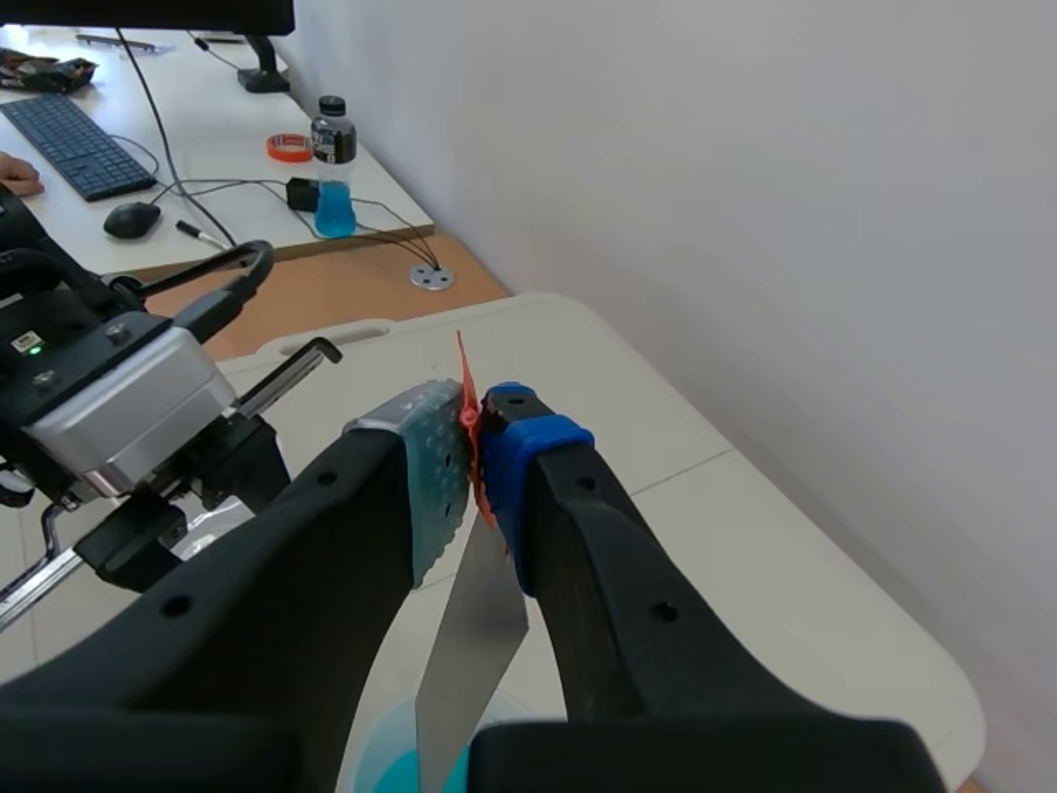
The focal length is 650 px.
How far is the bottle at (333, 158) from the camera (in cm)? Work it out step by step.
True size ≈ 22.6 cm
Edge pixels: (333, 96), (333, 237)
Size in the image = 237 − 96 = 141 px
Distance = focal length × true size ÷ size in the image = 650 × 22.6 ÷ 141 = 104.2 cm
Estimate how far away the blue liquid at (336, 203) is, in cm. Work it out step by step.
True size ≈ 8.9 cm
Edge pixels: (336, 182), (336, 237)
Size in the image = 237 − 182 = 55 px
Distance = focal length × true size ÷ size in the image = 650 × 8.9 ÷ 55 = 105.2 cm
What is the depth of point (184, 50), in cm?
158.1
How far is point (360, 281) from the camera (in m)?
1.03
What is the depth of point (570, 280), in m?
0.94
